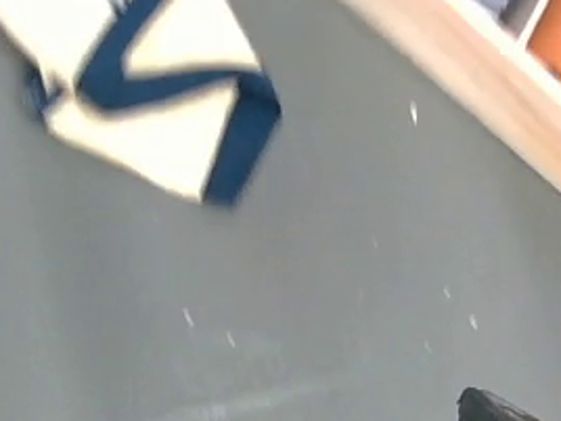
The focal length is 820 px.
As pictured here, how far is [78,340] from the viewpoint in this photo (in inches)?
12.88

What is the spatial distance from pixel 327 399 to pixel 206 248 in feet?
0.290

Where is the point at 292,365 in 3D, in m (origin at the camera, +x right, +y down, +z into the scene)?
(0.005, 0.070, 0.365)

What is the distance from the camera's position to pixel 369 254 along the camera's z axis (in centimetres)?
39.3

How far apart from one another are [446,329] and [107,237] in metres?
0.172

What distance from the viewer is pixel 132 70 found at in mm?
344

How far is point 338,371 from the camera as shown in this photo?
1.228 feet

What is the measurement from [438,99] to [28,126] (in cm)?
20.5

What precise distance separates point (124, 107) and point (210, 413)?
0.134m

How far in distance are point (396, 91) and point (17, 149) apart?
0.188 m

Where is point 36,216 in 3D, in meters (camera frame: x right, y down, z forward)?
(-0.100, 0.002, 0.330)

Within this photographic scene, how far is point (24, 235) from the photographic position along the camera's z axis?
1.070 feet

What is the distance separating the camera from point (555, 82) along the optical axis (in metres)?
0.392

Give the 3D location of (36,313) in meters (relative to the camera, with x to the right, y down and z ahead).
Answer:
(-0.099, 0.041, 0.322)

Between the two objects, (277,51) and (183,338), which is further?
(277,51)

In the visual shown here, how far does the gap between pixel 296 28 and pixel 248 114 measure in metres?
0.054

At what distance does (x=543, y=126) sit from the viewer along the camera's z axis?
0.414m

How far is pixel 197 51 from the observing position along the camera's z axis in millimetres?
362

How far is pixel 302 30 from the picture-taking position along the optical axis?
0.400m

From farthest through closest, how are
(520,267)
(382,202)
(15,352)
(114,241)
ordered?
(520,267) → (382,202) → (114,241) → (15,352)

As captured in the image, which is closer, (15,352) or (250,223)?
(15,352)

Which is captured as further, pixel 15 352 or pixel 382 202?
pixel 382 202

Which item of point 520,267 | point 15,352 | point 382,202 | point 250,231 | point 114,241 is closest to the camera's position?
point 15,352
